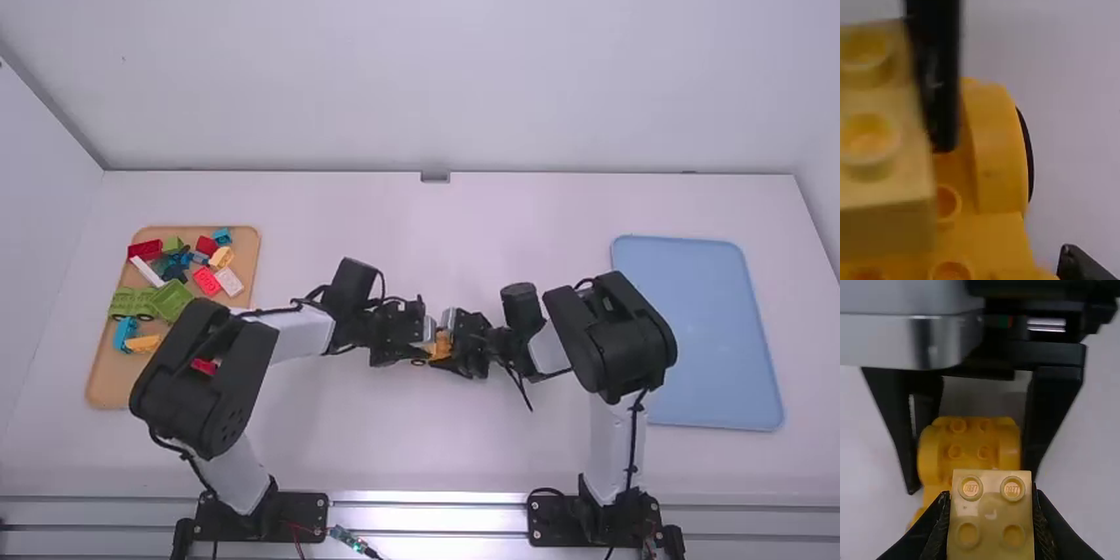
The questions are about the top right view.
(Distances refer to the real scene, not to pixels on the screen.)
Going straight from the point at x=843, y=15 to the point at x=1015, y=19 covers 0.067 meters.
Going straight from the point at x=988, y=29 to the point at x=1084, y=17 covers 0.039 meters.
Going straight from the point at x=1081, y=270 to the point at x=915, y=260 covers 0.031 meters.
